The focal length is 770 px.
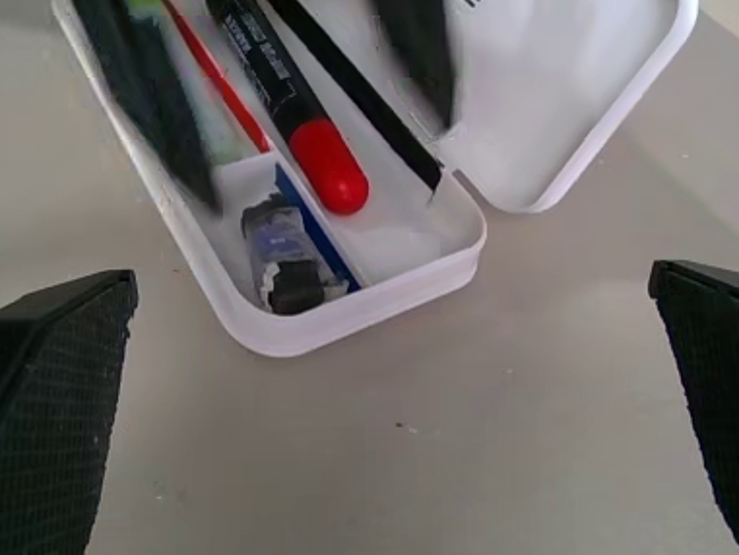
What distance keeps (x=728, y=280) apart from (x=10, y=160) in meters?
0.242

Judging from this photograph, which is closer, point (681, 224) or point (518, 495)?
point (518, 495)

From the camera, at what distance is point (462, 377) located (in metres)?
0.230

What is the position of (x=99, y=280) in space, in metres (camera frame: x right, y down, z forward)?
(-0.032, 0.000, 0.090)

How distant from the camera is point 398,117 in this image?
0.911 feet

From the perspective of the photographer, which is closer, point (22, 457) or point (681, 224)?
point (22, 457)

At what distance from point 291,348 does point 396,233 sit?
0.185 feet

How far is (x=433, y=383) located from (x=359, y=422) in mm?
26

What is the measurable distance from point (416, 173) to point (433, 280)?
0.051 metres

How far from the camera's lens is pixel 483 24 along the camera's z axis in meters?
0.253

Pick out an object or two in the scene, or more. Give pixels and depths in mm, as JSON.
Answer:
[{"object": "white pencil case", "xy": [559, 0], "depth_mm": 233}, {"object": "red marker", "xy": [291, 99], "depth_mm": 269}]

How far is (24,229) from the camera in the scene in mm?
242

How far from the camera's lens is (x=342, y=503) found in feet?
0.657

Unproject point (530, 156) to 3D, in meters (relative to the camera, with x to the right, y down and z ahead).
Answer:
(0.052, -0.039, 0.248)

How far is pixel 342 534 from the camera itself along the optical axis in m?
0.195

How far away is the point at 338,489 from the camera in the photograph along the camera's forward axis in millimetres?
202

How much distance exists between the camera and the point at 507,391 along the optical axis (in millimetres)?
229
